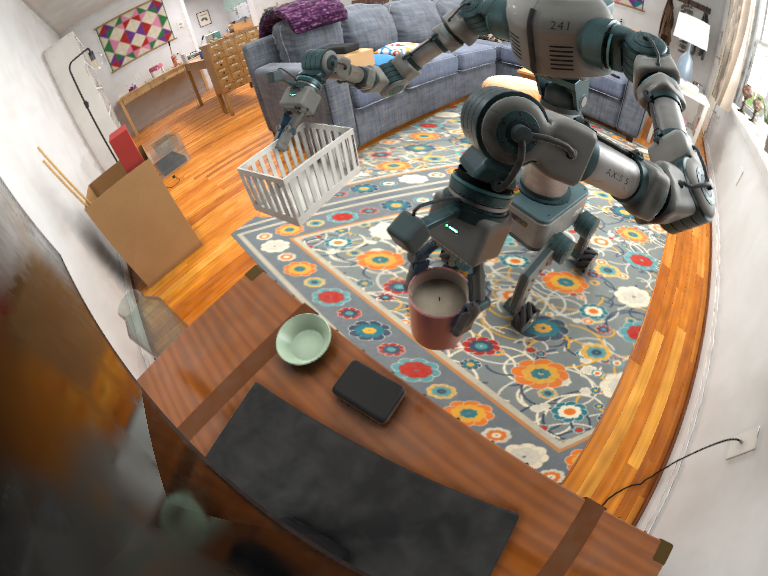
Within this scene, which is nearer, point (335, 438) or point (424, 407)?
point (335, 438)

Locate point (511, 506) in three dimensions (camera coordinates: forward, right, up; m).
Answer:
(0.314, 0.161, -0.276)

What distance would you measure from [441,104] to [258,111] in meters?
1.983

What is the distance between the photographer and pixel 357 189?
1.677m

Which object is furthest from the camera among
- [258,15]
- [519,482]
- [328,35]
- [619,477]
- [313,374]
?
[258,15]

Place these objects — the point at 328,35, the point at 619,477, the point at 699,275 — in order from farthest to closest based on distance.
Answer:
the point at 328,35
the point at 699,275
the point at 619,477

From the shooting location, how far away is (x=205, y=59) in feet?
8.050

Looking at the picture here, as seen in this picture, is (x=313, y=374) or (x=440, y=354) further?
(x=440, y=354)

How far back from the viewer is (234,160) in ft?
7.139

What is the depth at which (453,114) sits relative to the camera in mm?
2194

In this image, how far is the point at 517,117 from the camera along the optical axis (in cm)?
20.9

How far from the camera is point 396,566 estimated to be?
277mm

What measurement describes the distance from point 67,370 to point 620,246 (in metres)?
1.760

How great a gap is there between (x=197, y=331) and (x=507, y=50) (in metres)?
3.048

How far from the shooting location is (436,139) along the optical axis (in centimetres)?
194.8

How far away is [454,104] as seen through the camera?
7.678ft

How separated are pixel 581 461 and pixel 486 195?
96.5cm

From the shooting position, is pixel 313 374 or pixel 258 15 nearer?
pixel 313 374

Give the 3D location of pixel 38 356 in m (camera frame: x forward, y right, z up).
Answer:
(0.083, -0.162, -0.032)

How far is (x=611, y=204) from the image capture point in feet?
4.682

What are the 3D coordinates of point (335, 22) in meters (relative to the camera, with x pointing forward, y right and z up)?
(1.632, -0.332, 1.818)

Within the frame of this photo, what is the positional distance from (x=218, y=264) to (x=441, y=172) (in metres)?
1.302

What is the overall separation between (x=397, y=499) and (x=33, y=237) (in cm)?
60.4
